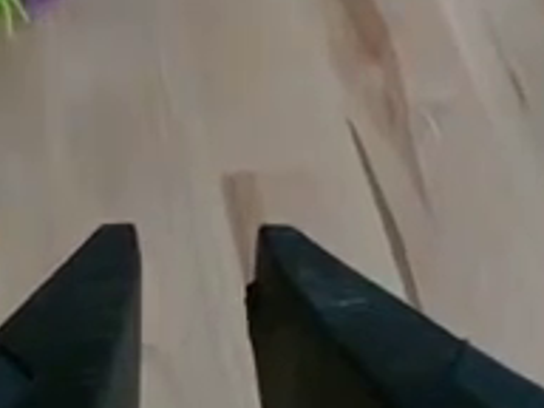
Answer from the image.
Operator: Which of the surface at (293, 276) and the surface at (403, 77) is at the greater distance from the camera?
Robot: the surface at (403, 77)
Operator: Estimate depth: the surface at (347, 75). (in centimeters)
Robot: 30.2 centimetres
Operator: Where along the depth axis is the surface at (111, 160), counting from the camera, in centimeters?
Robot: 28.0 centimetres
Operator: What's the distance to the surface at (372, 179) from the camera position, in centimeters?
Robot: 28.4 centimetres
